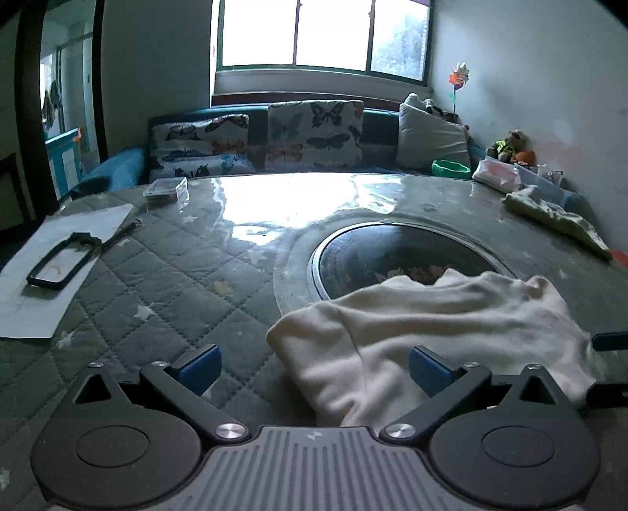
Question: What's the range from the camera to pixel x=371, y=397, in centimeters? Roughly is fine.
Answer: 16 centimeters, roughly.

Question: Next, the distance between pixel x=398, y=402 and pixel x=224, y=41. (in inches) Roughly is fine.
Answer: roughly 112 inches

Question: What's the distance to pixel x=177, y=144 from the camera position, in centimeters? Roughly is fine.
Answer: Somewhere near 143 centimeters.

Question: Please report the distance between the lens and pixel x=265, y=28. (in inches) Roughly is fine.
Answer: Roughly 73 inches.

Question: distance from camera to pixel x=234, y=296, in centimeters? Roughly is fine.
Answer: Looks like 26 centimeters.

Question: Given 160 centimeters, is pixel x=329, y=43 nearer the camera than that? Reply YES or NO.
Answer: NO

